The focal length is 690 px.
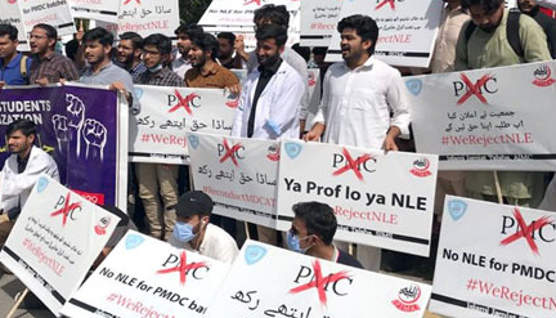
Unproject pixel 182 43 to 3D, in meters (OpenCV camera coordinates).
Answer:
(-0.89, -1.07, 6.34)

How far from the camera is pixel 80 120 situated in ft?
19.8

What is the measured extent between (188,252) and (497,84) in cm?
240

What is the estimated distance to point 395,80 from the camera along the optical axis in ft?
16.4

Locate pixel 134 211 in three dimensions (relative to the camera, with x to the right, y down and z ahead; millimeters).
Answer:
(-1565, 575, 7377)

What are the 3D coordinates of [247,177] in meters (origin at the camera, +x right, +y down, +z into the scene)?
(-0.23, 0.14, 5.28)

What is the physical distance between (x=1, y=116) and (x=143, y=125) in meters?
1.51

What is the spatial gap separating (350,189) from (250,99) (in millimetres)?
1251

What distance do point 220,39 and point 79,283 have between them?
137 inches

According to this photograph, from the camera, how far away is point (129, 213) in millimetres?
7299

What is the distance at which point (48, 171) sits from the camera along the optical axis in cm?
579

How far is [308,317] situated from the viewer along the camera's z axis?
358 centimetres

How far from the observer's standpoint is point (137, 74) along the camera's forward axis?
6.73 m

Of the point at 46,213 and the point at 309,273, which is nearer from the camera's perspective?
the point at 309,273

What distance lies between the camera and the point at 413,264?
19.2ft

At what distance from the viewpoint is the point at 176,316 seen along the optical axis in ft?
13.1

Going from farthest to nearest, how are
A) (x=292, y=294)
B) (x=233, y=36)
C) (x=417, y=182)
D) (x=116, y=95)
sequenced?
(x=233, y=36), (x=116, y=95), (x=417, y=182), (x=292, y=294)

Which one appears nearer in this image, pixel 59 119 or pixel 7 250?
pixel 7 250

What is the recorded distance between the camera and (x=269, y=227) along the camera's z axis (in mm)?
5245

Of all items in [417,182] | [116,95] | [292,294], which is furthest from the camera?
[116,95]

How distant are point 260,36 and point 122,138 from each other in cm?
156

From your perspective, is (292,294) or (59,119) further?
(59,119)

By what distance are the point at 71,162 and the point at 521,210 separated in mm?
3923
